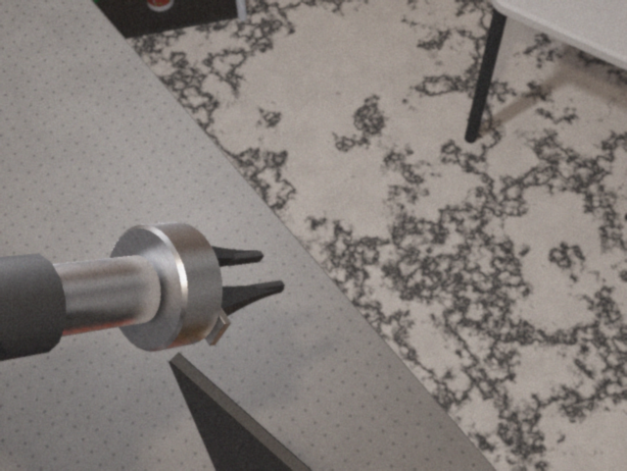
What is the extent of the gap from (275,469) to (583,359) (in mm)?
1438

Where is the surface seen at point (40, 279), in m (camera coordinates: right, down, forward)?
(-0.148, 0.024, 0.516)

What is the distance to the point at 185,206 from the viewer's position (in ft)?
3.635

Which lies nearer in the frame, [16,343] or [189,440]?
[16,343]

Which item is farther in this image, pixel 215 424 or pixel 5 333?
pixel 215 424

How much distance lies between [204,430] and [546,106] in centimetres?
167.1

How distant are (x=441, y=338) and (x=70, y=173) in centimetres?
96.7

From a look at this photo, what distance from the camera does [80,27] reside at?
1232mm

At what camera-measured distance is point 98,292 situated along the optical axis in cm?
54.8

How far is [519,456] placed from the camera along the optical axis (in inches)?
69.79

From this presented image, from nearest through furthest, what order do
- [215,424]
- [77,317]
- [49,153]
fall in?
[77,317]
[215,424]
[49,153]

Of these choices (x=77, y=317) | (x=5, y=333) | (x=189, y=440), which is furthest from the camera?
(x=189, y=440)

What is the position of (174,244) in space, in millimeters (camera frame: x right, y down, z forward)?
(-84, 6, 579)

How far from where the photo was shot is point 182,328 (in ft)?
1.901

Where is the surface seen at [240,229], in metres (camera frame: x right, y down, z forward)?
(-0.084, -0.007, 1.093)

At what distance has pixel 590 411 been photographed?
71.28 inches

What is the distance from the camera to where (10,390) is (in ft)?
3.308

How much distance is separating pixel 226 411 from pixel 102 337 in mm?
549

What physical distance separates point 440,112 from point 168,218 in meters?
1.153

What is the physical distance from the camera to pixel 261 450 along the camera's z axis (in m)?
0.523

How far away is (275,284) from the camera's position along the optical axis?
66.9cm

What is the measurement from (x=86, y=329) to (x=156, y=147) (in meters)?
0.617
